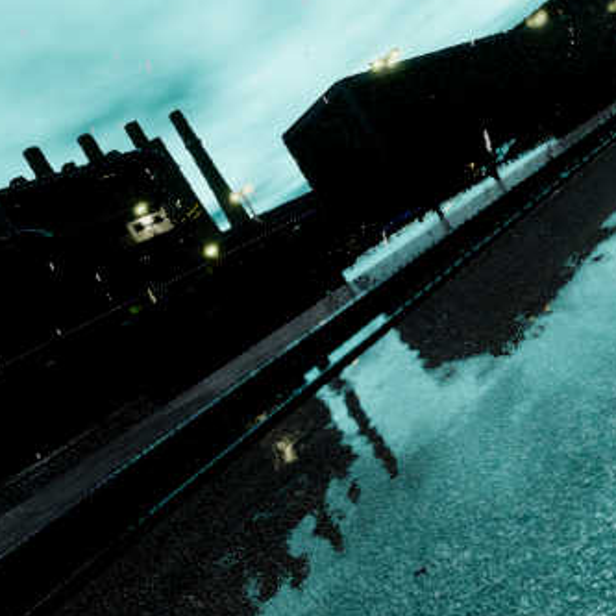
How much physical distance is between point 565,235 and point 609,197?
2.28ft

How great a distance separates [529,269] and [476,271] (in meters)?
1.12

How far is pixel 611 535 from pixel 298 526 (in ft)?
3.77

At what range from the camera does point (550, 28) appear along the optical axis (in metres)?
18.1

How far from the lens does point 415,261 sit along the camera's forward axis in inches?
210

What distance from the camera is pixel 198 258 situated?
118 ft

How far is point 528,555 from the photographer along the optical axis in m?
1.15

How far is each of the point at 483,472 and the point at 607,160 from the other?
5940mm

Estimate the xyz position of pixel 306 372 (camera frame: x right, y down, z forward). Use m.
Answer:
(0.01, 0.44, 4.37)

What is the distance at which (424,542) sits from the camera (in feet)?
4.69

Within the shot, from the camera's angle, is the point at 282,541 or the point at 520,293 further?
the point at 520,293

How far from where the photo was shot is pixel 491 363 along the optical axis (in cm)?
230

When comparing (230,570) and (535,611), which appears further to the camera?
(230,570)

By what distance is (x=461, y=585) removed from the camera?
3.94ft

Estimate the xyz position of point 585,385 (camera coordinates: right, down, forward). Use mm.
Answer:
(782, 213, 1621)

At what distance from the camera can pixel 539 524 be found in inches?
47.6

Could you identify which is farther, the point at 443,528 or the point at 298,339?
the point at 298,339

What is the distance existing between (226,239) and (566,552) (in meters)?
37.0

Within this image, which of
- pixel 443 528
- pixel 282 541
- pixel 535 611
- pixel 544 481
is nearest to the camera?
pixel 535 611

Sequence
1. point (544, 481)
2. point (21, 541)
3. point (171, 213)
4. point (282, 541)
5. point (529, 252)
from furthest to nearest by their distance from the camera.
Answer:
1. point (171, 213)
2. point (529, 252)
3. point (21, 541)
4. point (282, 541)
5. point (544, 481)

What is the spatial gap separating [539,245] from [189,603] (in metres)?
3.10

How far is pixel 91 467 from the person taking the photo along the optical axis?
5060mm

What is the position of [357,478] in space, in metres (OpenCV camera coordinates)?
(0.18, 0.56, 2.07)
